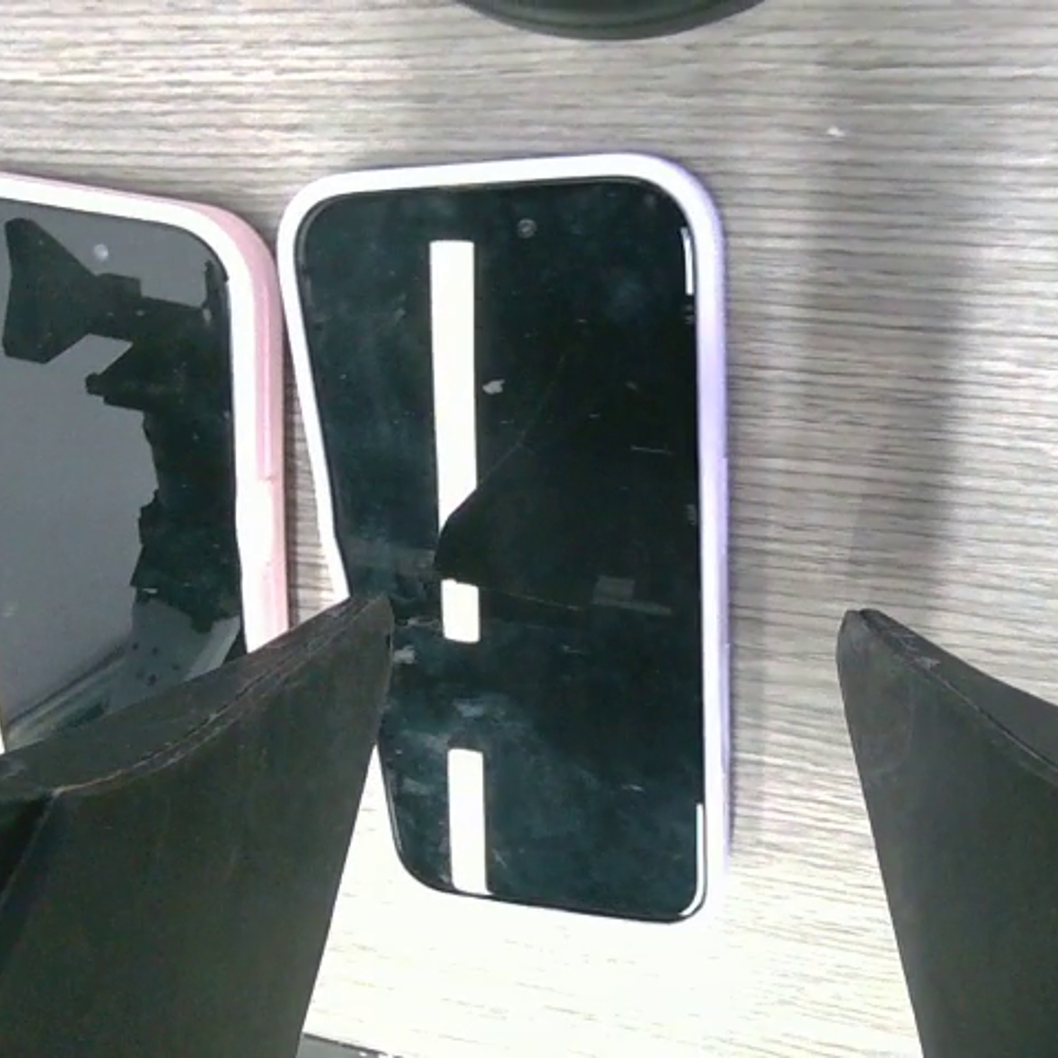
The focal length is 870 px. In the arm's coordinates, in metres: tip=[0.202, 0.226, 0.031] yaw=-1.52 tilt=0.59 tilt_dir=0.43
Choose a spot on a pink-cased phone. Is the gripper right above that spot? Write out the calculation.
Pink-cased phone: pixel (67, 232)
Spot straight below the gripper: (624, 609)
Gap right in the image ≈ -0.100 m
Gap up in the image ≈ 0.065 m
Image right, in the arm's axes = (cos(yaw), sin(yaw)) = (cos(-1.52), sin(-1.52)) = (0.051, -0.999)
Image up, in the arm's axes = (-sin(yaw), cos(yaw)) = (0.999, 0.051)
Move = gap right · image right + gap up · image up = -0.100 · (0.051, -0.999) + 0.065 · (0.999, 0.051) = (0.060, 0.103) m
Target = tip + move = (0.202, 0.226) + (0.060, 0.103) = (0.262, 0.329) m
Distance to move = √(0.060² + 0.103²) = 0.119 m
Lined up (within 0.02 m)? 0.119 ≥ 0.02, so no
